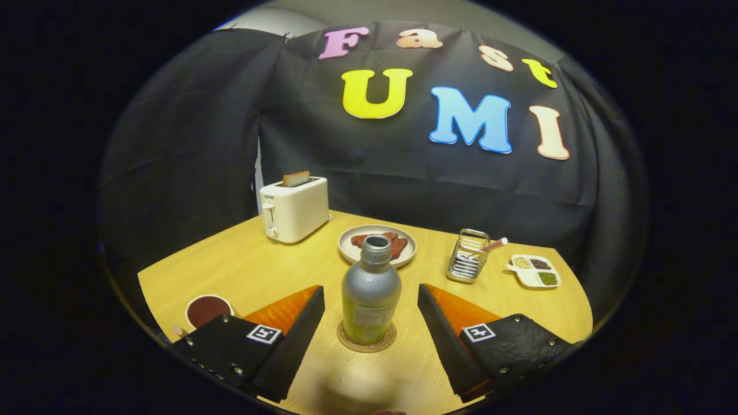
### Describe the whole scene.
A gripper with black and orange fingers reaches over a light wooden table, with a grey bottle standing on a round coaster between the fingers. Around it are a toaster with bread in it, a plate of reddish-brown food, a small metal rack-like object, a divided dish and a round container of something dark. Behind the table hangs a black cloth with large colourful letters on it.

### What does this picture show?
A fisheye view of a two-fingered gripper facing a wooden table with food and kitchen items on it, in front of a black cloth backdrop with colourful letters.

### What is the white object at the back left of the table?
A toaster

### Camera-to-pixel (343, 220) range in mm? Number only.
648

### What's the 3D distance the bottle at (371, 294) to the coaster at (366, 347) in mm? Number only.
145

### Depth to pixel (353, 166), please. Answer in mm. Number only.
753

### Which is closer: the coaster at (366, 347), the bottle at (371, 294)?
bottle

